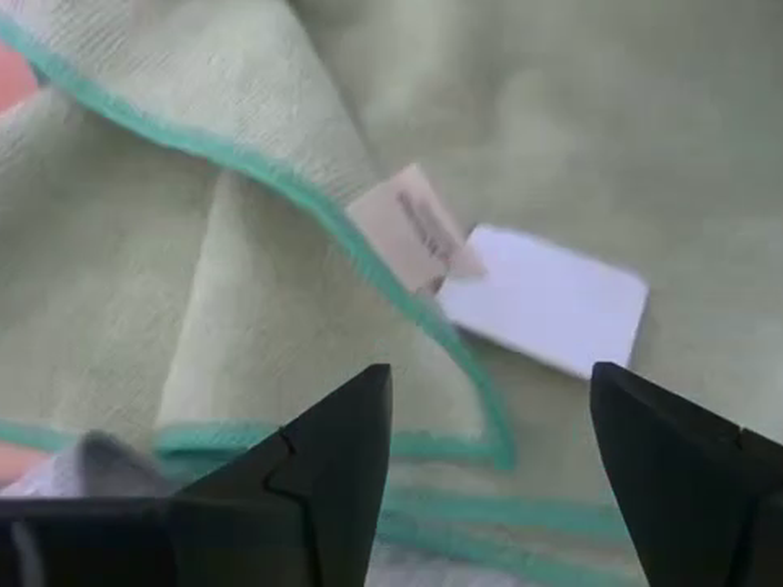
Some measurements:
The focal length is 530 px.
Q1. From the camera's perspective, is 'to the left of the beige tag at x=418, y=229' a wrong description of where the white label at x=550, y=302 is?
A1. yes

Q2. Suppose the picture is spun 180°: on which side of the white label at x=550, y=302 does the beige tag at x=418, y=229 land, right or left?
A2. right

